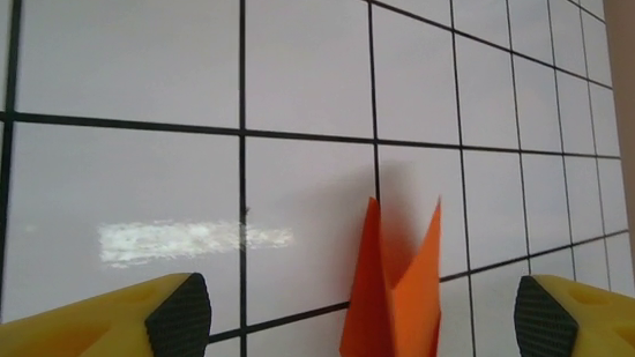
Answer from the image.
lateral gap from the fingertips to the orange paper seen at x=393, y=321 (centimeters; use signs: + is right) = 1.9
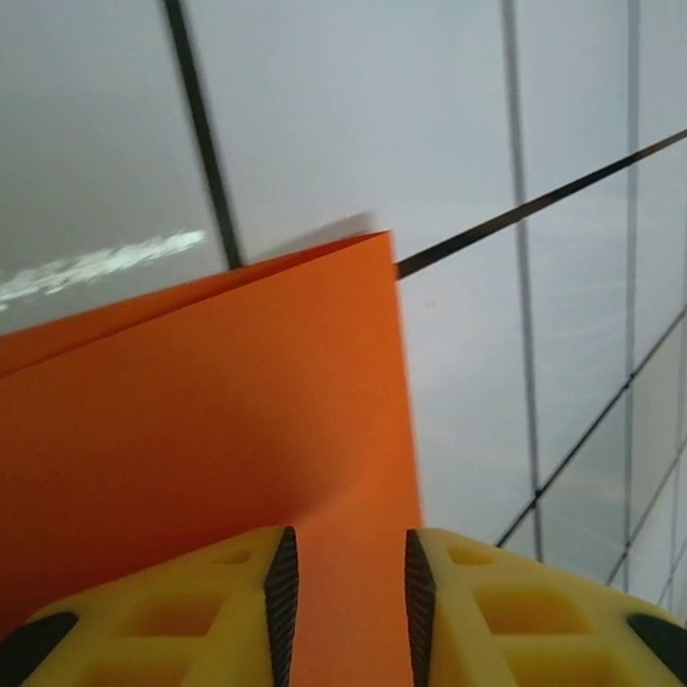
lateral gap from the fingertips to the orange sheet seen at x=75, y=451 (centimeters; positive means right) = -3.6
